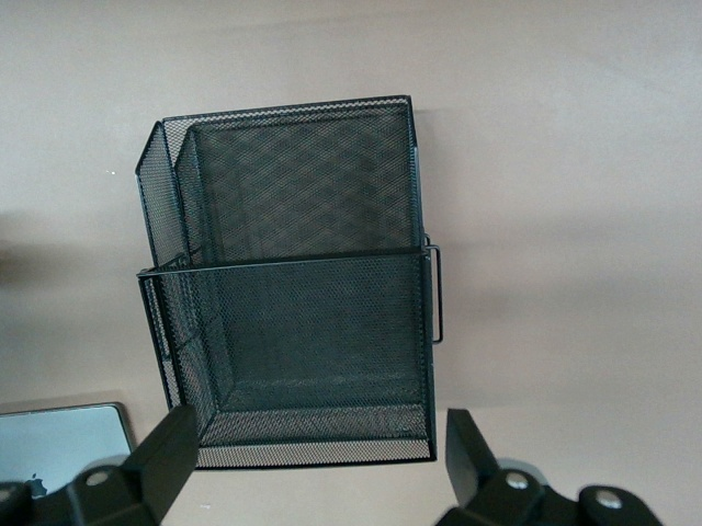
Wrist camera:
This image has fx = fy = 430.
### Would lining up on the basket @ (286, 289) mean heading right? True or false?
false

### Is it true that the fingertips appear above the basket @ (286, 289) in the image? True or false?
False.

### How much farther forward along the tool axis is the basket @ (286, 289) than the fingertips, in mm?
Around 351 millimeters forward.

